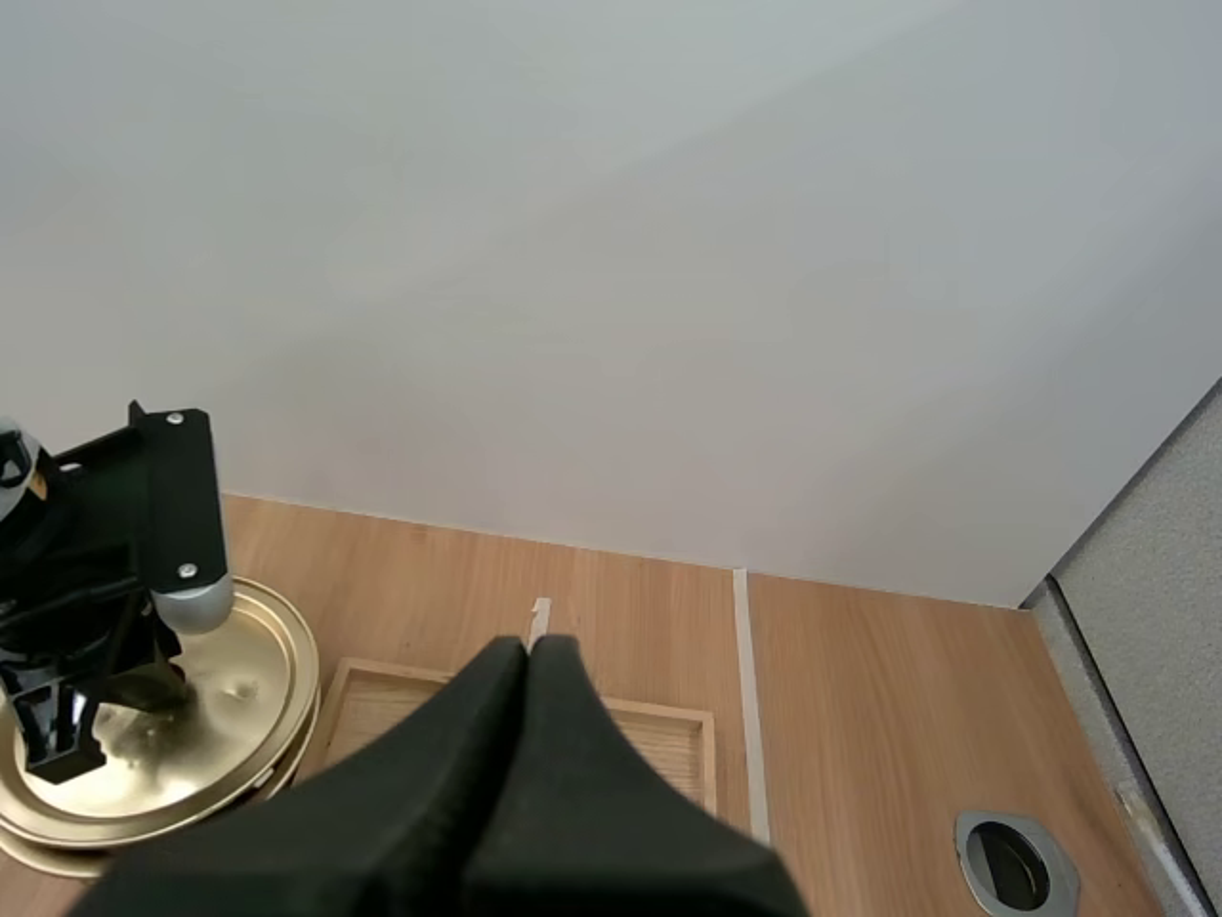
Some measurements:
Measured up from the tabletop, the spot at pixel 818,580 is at 0mm.
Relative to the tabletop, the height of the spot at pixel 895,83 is 393mm.
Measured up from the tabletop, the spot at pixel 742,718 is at 0mm.
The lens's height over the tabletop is 489mm.
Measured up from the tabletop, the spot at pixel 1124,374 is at 246mm.
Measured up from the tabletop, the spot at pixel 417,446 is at 88mm.
